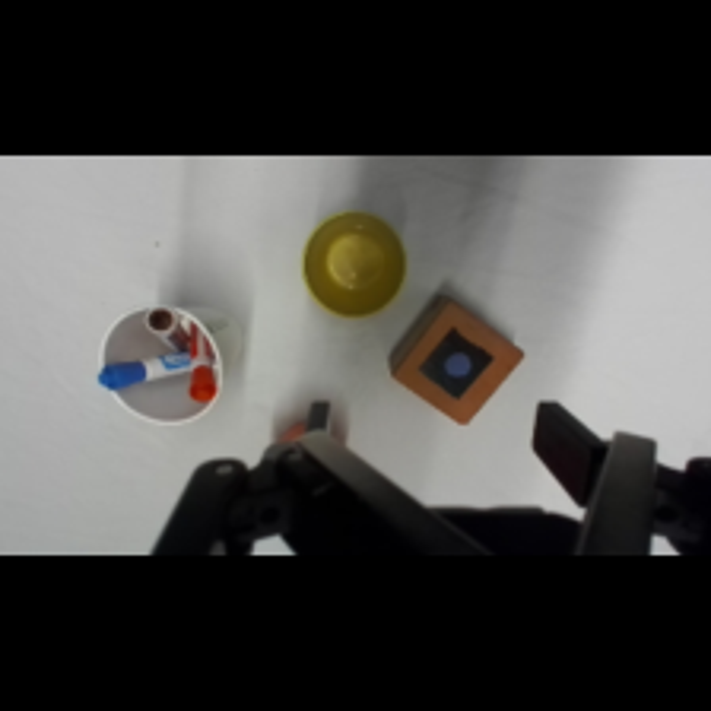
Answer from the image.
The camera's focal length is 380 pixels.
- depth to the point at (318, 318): 15.3 inches
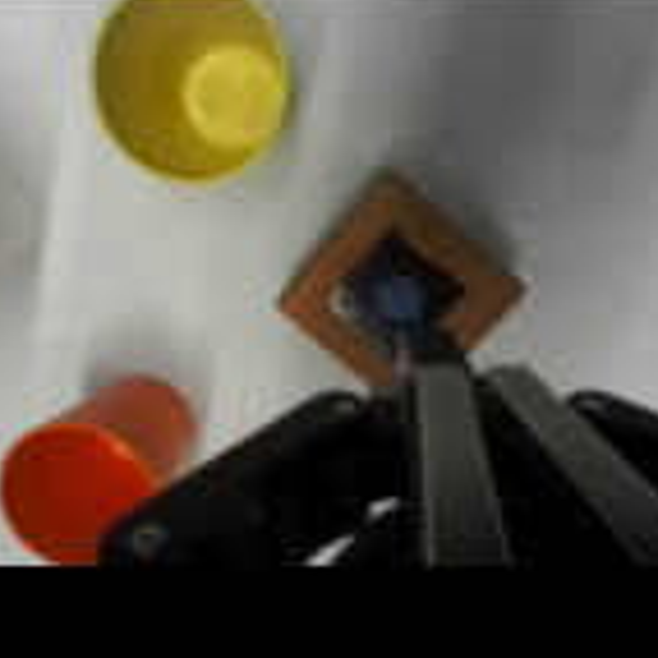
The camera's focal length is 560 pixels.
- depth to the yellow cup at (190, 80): 11.3 inches
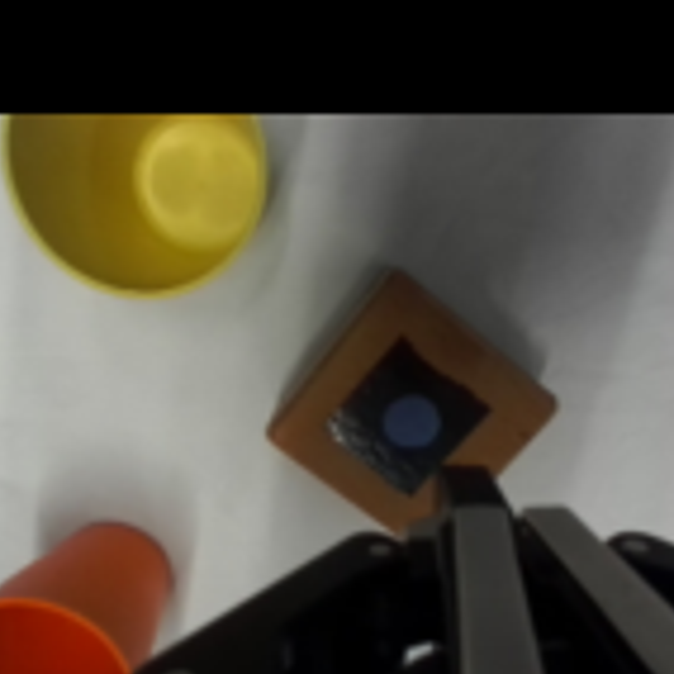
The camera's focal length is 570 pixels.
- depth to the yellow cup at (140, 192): 10.4 inches
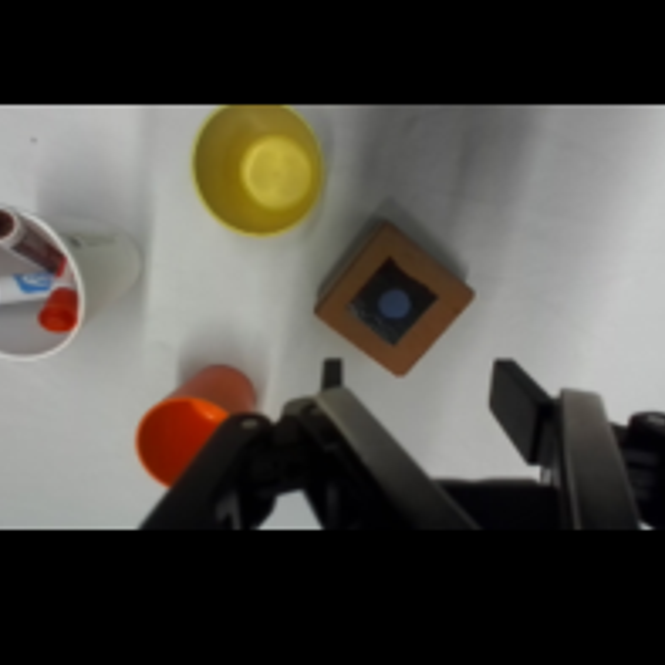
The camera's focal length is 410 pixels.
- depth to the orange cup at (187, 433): 14.4 inches
